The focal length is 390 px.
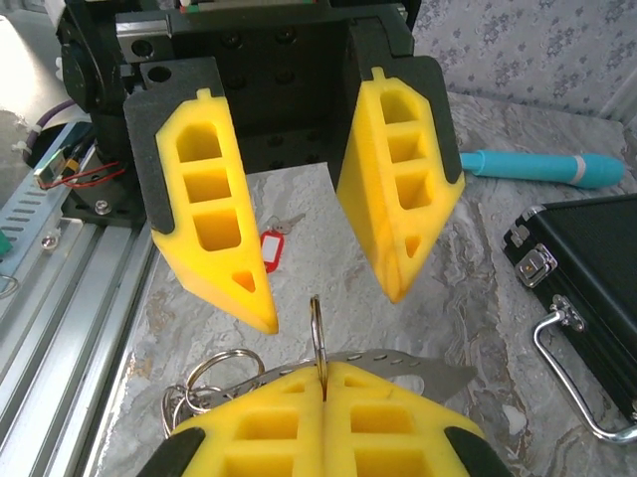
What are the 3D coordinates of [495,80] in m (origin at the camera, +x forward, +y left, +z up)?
(0.685, -0.311, 0.281)

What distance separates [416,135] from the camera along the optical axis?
0.372ft

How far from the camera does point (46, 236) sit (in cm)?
32.5

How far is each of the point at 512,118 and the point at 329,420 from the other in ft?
2.23

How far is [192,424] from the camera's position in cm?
6.6

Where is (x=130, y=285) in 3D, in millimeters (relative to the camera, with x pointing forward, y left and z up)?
(312, 153, -38)

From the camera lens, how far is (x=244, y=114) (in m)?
0.14

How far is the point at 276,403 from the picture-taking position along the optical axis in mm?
73

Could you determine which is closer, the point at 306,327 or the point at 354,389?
the point at 354,389

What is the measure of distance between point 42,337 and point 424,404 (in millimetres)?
298

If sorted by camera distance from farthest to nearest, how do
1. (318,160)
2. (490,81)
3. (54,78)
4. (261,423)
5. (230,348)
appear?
(490,81) > (54,78) > (230,348) > (318,160) > (261,423)

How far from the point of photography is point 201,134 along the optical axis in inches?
4.09

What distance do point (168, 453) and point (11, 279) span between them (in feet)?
1.05

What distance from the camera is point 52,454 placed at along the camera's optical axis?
23.0cm

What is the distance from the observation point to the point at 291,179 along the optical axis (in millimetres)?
431

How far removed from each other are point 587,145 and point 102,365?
71.5 centimetres

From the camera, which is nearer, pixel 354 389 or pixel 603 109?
pixel 354 389

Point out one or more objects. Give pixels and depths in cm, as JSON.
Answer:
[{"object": "red-tagged key", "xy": [271, 248], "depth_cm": 36.0}]
